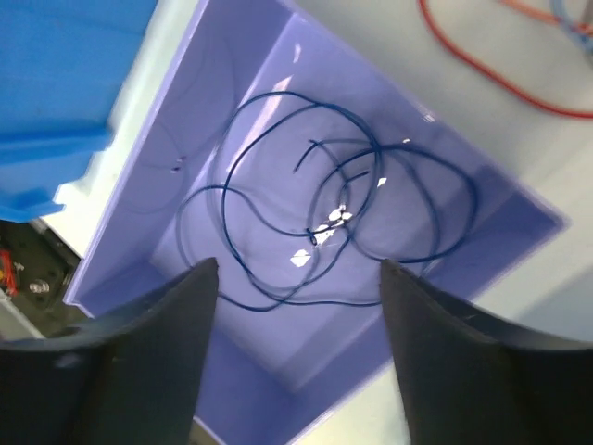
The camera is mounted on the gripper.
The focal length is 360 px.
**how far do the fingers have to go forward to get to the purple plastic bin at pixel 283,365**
1.1 cm.

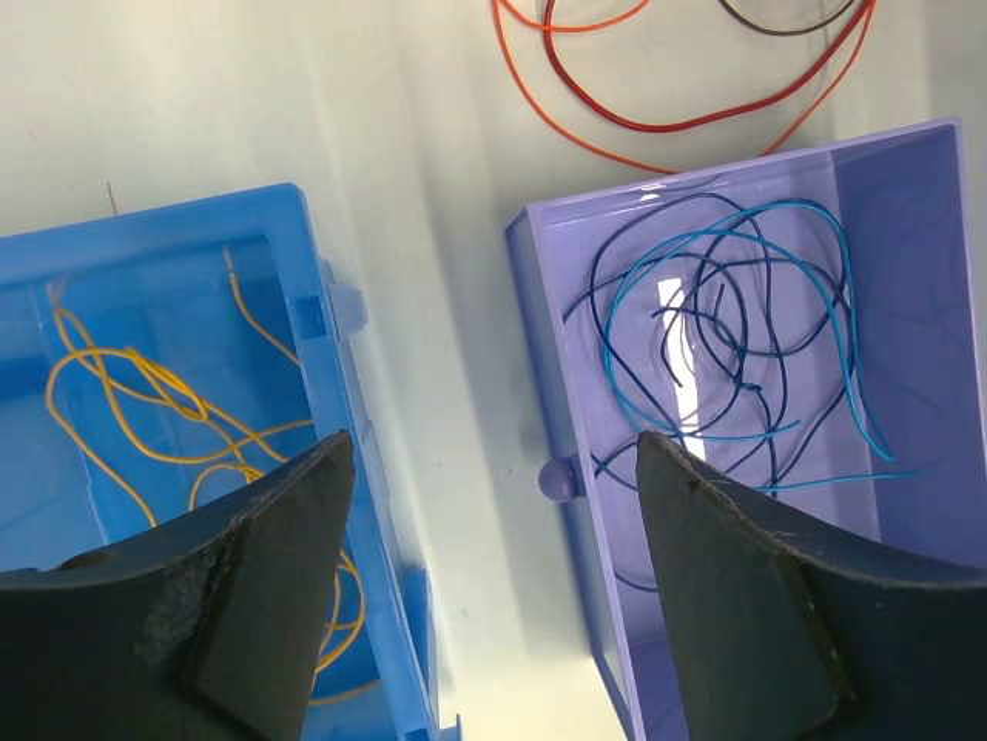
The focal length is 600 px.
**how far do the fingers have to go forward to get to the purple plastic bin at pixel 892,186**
14.4 cm.

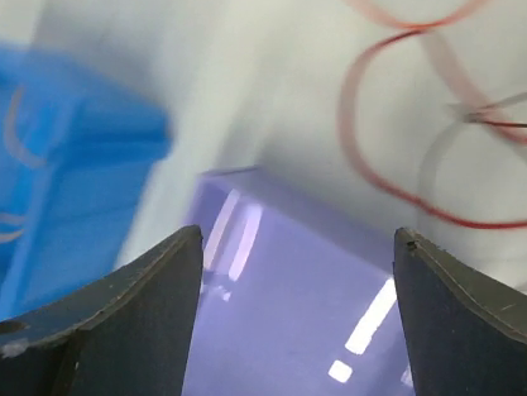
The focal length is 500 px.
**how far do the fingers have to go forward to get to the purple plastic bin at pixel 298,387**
2.8 cm.

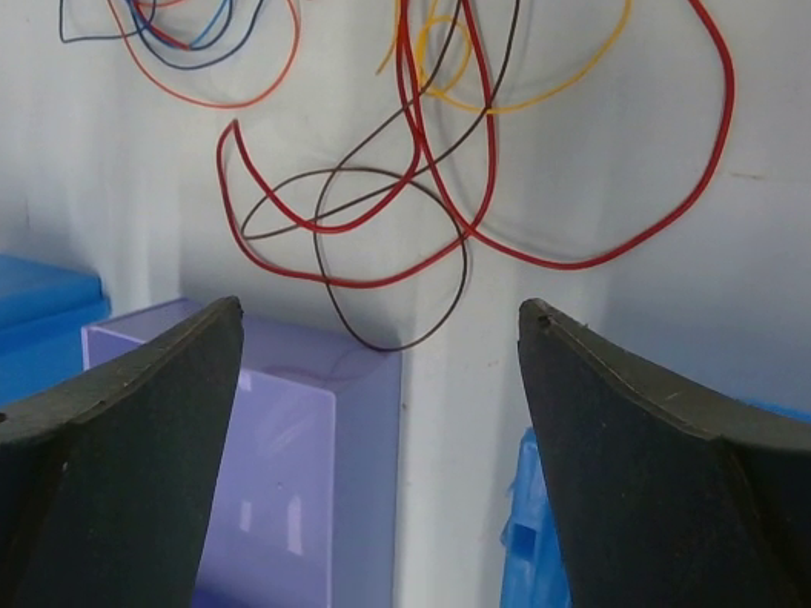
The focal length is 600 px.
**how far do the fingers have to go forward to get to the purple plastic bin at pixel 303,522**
2.0 cm.

